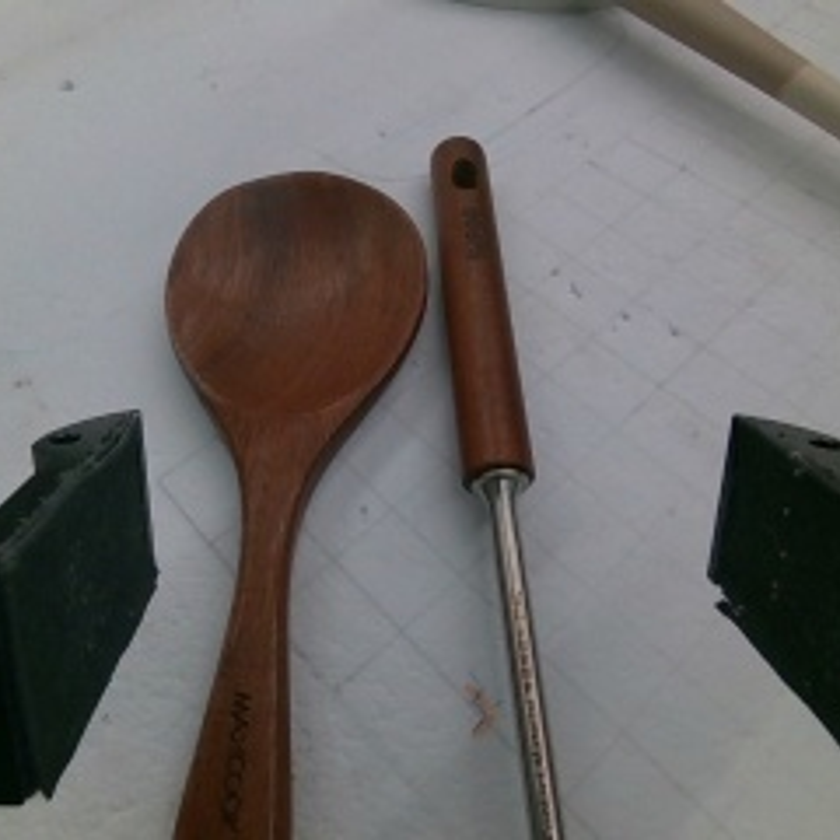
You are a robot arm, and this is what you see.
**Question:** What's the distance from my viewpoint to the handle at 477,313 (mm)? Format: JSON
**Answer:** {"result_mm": 200}

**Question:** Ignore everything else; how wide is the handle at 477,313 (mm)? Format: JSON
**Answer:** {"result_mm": 16}

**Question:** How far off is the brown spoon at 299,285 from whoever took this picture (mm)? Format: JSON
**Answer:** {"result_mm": 226}

